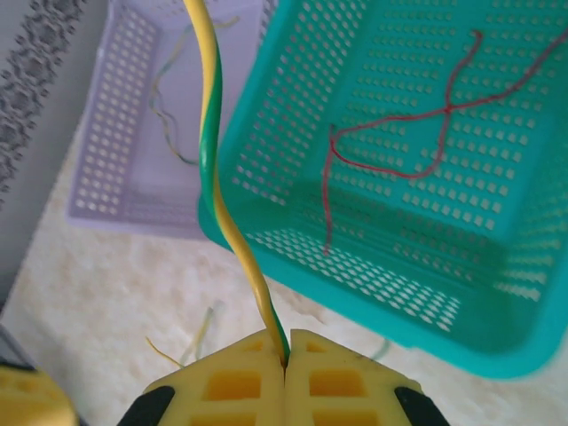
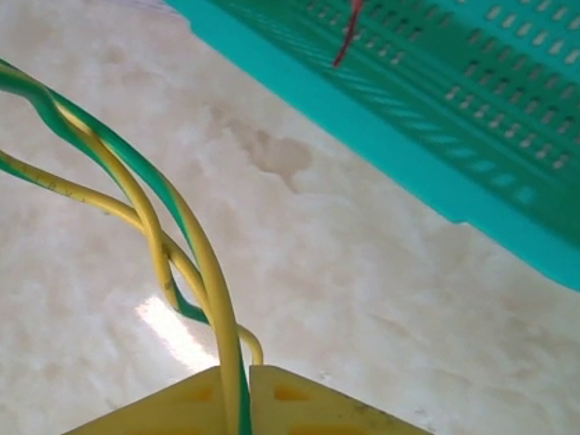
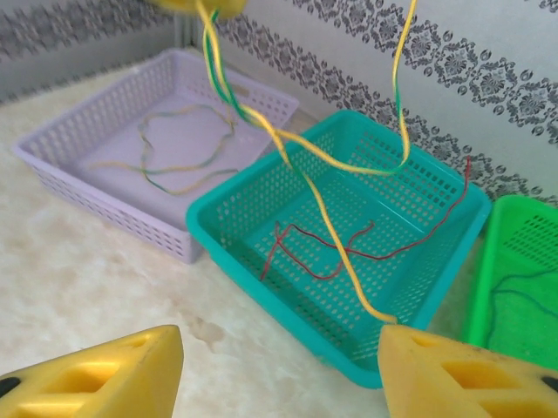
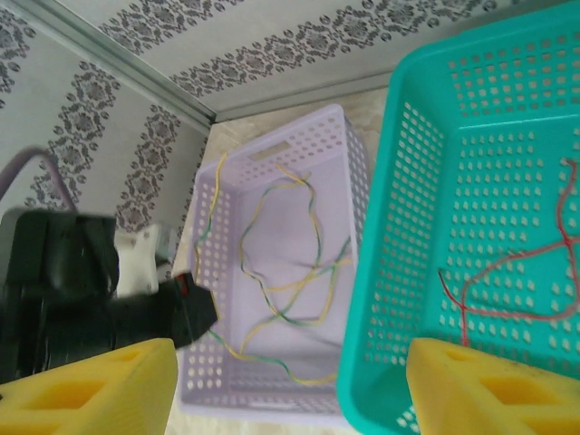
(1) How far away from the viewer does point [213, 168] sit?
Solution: 0.539 m
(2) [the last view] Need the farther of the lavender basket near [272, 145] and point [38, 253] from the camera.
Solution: The lavender basket near [272, 145]
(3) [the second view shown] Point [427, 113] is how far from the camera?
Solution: 0.292 m
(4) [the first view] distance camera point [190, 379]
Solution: 0.067 m
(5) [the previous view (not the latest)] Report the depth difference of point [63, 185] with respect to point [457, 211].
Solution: -0.076 m
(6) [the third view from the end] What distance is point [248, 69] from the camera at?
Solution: 0.221 m
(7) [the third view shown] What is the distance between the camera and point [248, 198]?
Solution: 0.434 m
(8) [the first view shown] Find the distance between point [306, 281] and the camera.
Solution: 0.242 m
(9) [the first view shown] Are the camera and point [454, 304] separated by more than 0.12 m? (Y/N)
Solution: Y
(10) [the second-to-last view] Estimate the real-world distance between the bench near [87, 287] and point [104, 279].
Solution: 0.019 m
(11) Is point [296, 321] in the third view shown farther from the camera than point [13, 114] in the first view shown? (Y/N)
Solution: N
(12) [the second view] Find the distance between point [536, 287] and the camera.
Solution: 0.278 m
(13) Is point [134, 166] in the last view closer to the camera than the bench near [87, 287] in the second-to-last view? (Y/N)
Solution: N
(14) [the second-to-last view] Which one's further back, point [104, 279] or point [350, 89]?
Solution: Point [350, 89]
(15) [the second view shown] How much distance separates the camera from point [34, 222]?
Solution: 0.378 m
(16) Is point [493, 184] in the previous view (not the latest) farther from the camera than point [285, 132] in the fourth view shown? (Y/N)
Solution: Y
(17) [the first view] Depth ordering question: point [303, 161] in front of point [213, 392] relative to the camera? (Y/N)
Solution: N
